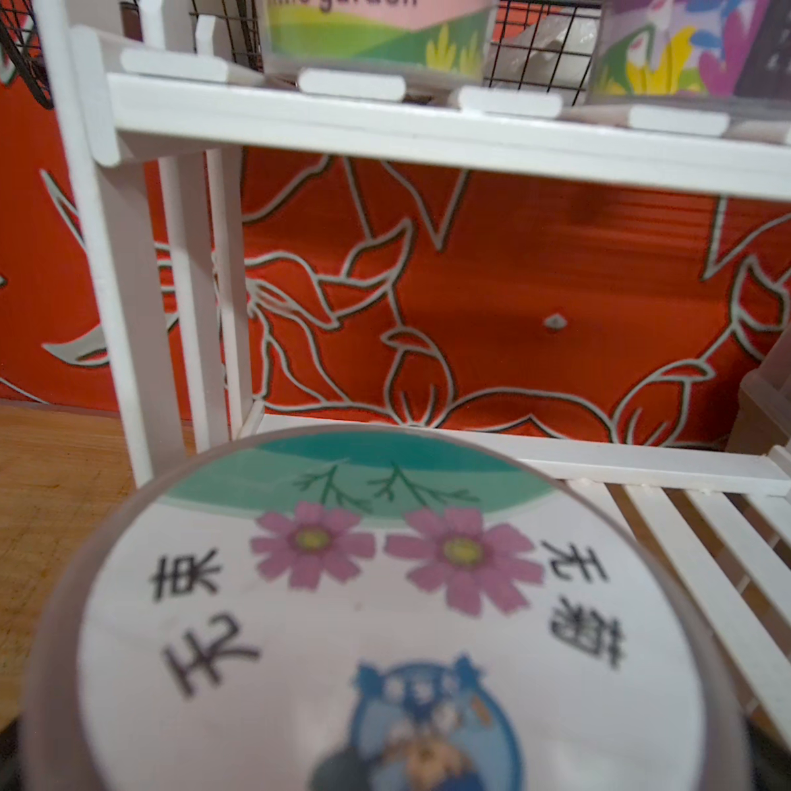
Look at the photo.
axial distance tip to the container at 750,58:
51 mm
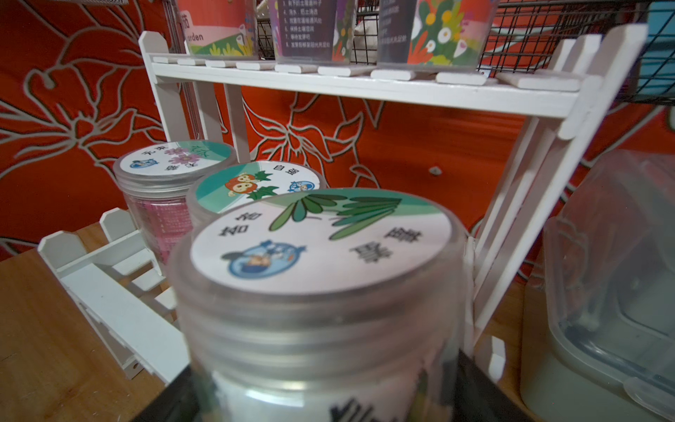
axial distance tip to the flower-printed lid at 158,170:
92 mm
